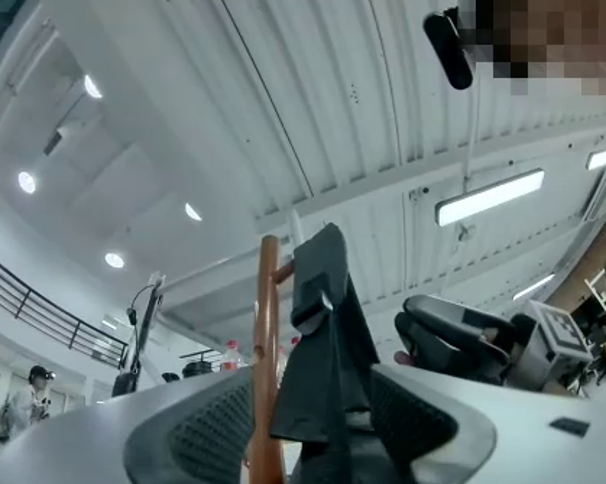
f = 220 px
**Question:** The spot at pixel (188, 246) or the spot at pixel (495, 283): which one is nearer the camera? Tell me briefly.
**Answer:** Going with the spot at pixel (188, 246).

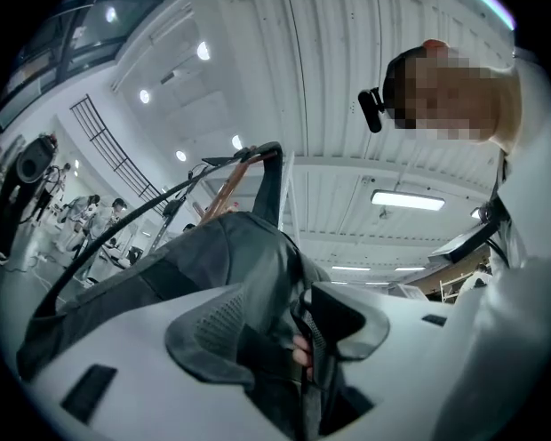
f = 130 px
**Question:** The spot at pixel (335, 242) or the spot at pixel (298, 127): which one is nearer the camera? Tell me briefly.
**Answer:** Going with the spot at pixel (298, 127).

